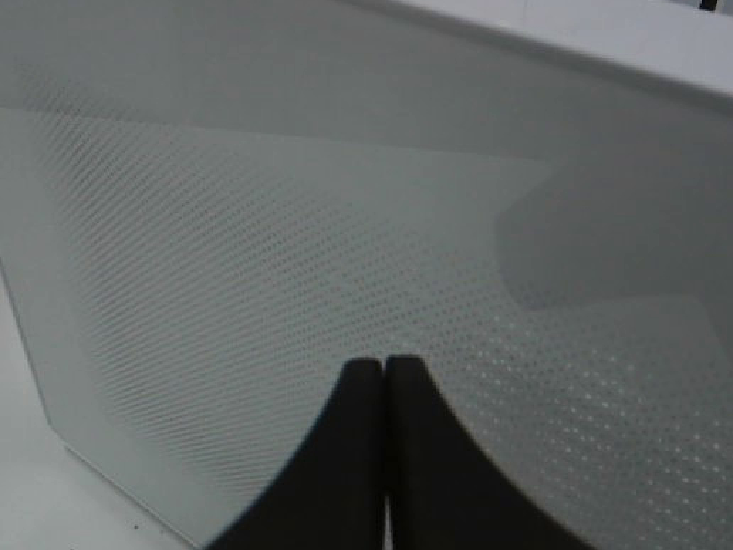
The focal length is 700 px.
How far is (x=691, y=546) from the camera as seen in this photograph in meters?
0.14

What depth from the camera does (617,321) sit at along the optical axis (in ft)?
0.42

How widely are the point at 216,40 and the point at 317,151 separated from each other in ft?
0.11

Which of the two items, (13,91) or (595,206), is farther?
(13,91)

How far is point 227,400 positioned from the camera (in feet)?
0.76

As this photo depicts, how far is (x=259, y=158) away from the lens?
165 millimetres

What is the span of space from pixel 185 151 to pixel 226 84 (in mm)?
28

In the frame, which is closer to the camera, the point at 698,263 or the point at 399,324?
the point at 698,263

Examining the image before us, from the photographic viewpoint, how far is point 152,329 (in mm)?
239

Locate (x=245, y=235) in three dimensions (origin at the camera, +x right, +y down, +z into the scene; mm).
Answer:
(-32, -10, 183)

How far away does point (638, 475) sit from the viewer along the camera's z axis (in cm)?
14.4

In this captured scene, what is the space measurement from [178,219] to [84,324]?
97 millimetres

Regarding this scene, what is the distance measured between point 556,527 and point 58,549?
0.30 m

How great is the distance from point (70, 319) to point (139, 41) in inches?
5.49

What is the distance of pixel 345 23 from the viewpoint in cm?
13.2

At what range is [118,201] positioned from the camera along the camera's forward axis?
211 mm

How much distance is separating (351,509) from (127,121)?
145 millimetres

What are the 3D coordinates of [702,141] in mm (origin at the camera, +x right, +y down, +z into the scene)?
(51, -20, 105)

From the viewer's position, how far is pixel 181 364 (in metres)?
0.24

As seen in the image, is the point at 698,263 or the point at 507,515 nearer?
the point at 507,515

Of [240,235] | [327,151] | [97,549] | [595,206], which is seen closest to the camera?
[595,206]

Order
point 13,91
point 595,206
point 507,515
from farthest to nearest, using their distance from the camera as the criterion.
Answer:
point 13,91 → point 595,206 → point 507,515

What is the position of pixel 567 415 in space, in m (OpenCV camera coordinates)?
(0.042, 0.029, 0.148)
